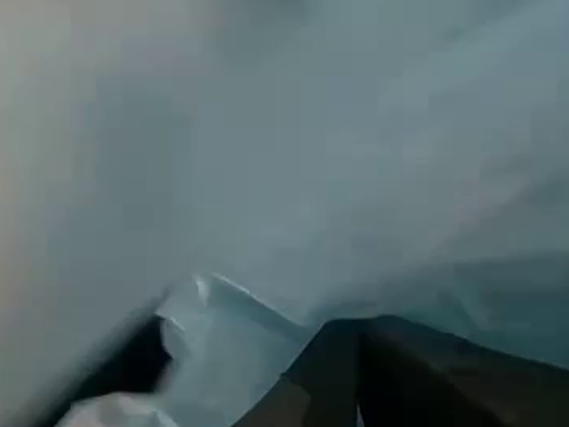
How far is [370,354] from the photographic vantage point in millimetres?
84

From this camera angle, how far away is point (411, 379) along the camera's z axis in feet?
0.232

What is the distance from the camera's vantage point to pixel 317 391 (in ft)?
0.226

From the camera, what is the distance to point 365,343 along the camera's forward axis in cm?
8.7
